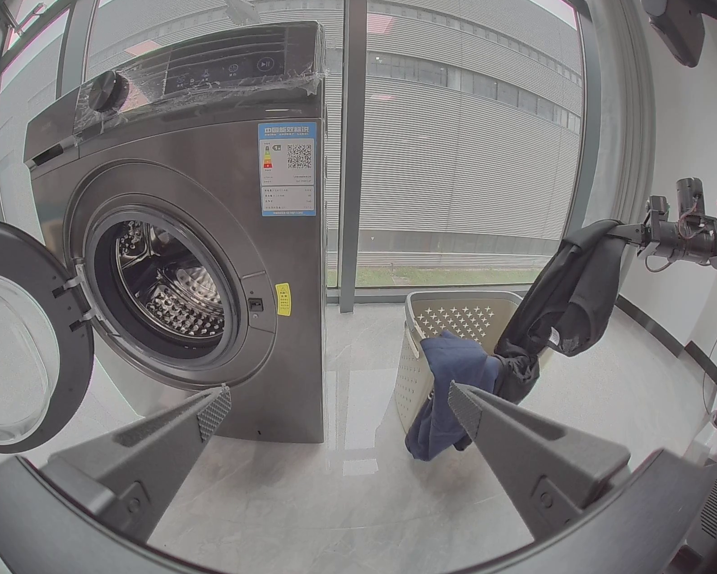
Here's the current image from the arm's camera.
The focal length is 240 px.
Prompt: need distance point (314,152) to point (400,127)
(a) 141 cm (b) 85 cm
Response: b

Prompt: Quick one: depth of point (432,251)?
(a) 174 cm (b) 253 cm (c) 120 cm
Response: c

Prompt: distance from camera to point (217,125)?
(a) 20 cm (b) 11 cm
Response: a

